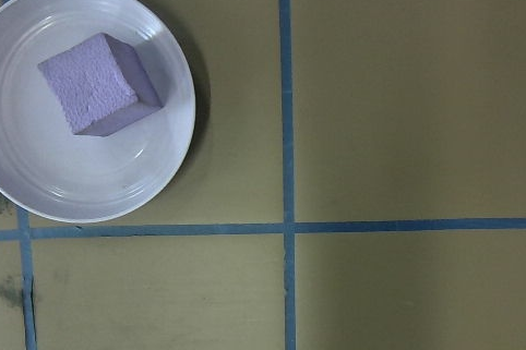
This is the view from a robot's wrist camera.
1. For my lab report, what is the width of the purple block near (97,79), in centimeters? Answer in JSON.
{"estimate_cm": 7.2}
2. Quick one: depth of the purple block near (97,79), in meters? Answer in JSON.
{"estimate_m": 0.380}
